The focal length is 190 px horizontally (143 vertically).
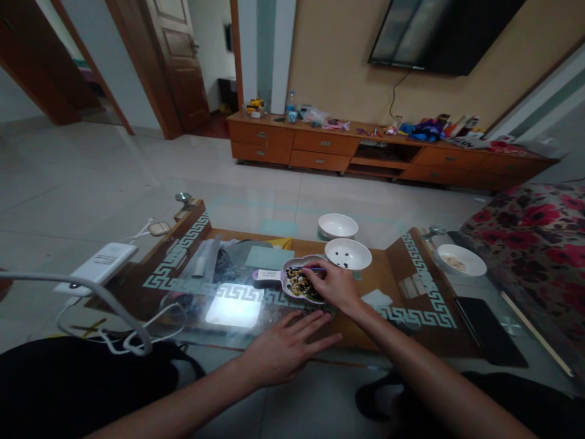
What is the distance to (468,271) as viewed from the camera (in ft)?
1.718

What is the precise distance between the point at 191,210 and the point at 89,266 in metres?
0.375

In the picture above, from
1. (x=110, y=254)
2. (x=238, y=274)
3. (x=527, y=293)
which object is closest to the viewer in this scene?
(x=110, y=254)

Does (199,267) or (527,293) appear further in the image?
(527,293)

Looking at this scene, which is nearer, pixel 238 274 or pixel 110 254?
pixel 110 254

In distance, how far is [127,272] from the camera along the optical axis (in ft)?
1.664

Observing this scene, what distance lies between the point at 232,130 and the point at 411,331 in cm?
190.7

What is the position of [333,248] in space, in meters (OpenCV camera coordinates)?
(0.112, 0.105, 0.523)

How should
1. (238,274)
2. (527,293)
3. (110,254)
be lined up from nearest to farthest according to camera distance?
1. (110,254)
2. (238,274)
3. (527,293)

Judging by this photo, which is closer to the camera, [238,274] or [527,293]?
[238,274]

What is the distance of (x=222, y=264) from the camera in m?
0.713

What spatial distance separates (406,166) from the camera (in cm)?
179.0

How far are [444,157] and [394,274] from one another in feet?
4.854

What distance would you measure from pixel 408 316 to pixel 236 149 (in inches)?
72.14

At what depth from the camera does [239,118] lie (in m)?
1.504

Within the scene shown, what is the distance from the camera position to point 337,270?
0.373m

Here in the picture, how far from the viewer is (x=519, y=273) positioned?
0.910m

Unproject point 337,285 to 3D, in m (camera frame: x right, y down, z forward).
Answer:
(0.086, 0.168, 0.363)

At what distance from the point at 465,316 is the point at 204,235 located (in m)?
0.987

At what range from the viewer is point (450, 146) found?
153.1 cm

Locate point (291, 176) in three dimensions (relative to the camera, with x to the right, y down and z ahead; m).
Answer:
(-0.008, -0.583, 1.940)

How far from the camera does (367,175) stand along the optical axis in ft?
5.963

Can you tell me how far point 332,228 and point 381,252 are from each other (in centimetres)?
56.2
